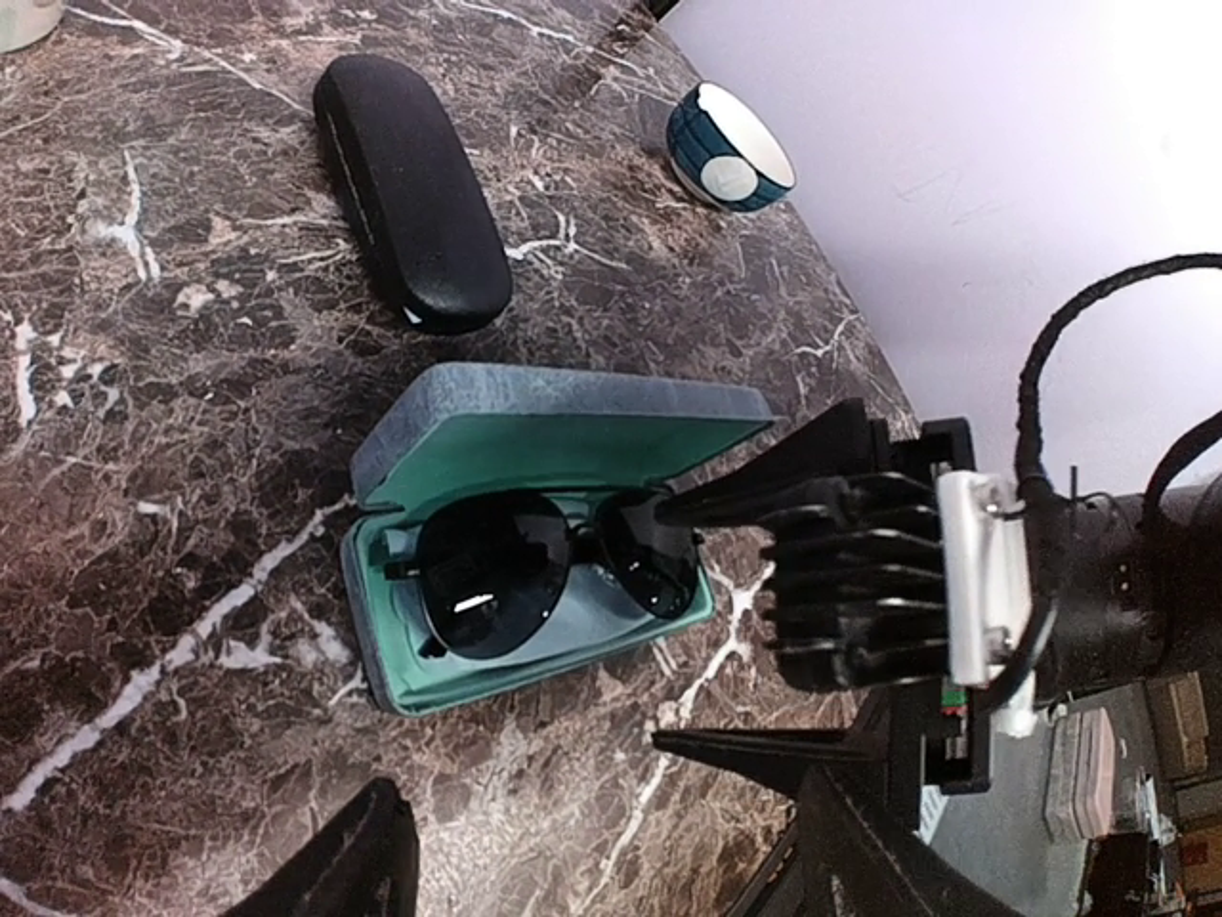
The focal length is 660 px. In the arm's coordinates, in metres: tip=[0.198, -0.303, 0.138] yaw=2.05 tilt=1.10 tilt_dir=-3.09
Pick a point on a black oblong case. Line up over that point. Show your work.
Black oblong case: pixel (409, 191)
Spot straight below the gripper: (348, 795)
Gap right in the image ≈ -0.029 m, ignoring height (the point only appears right of the landing spot because of the viewpoint)
Gap up in the image ≈ 0.222 m
Image right, in the arm's axes = (cos(yaw), sin(yaw)) = (cos(2.05), sin(2.05)) = (-0.461, 0.887)
Image up, in the arm's axes = (-sin(yaw), cos(yaw)) = (-0.887, -0.461)
Move = gap right * image right + gap up * image up = -0.029 * (-0.461, 0.887) + 0.222 * (-0.887, -0.461) = (-0.184, -0.128) m
New position = tip + move = (0.198, -0.303) + (-0.184, -0.128) = (0.014, -0.431) m
Length of the move = sqrt((-0.184)^2 + (-0.128)^2) = 0.224 m
Already lined up (within 0.02 m)? 0.224 >= 0.02, so no
